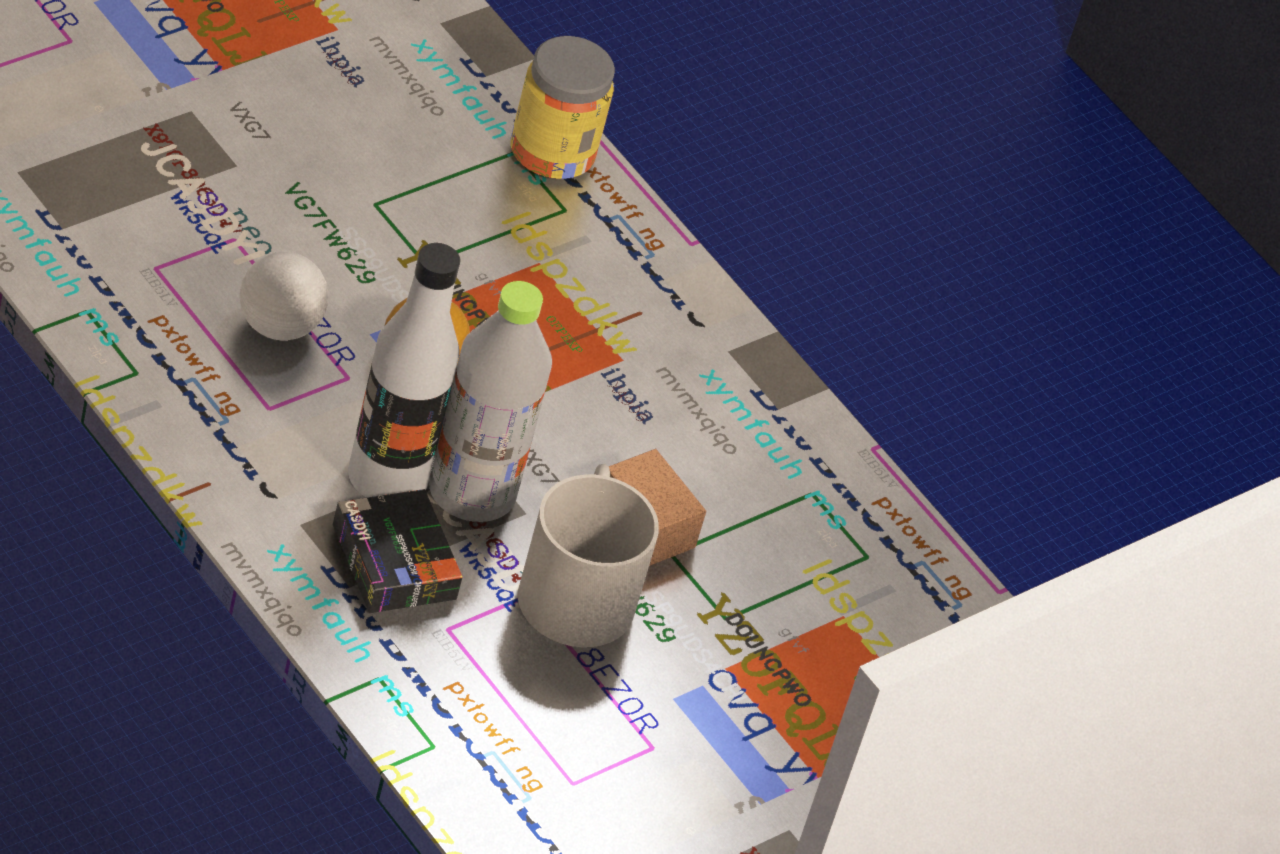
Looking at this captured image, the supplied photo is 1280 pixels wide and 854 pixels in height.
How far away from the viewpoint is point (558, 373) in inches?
156.79

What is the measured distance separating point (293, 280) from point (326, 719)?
362 mm

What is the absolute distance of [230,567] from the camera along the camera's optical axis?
149.25 inches

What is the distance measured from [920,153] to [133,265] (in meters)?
1.762

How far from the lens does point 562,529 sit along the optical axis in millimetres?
3830

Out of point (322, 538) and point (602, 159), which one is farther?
point (602, 159)

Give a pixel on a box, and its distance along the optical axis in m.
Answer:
(397,551), 3.796 m

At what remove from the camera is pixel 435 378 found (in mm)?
3766

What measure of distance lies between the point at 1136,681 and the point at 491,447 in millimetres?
651

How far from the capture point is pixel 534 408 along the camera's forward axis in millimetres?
3794

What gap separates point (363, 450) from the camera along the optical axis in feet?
12.582

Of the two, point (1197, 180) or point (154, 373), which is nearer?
point (154, 373)

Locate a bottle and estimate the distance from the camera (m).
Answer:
(409, 383), 3.765 m

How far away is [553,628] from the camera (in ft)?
12.450

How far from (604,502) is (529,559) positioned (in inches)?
2.81

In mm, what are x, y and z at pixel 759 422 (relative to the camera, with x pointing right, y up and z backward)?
(90, 3, -3988)

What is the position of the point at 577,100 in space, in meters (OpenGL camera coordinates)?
(-0.048, 0.251, -4.057)

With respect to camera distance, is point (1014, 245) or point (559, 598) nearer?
point (559, 598)

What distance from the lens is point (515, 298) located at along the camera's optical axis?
3.736 meters
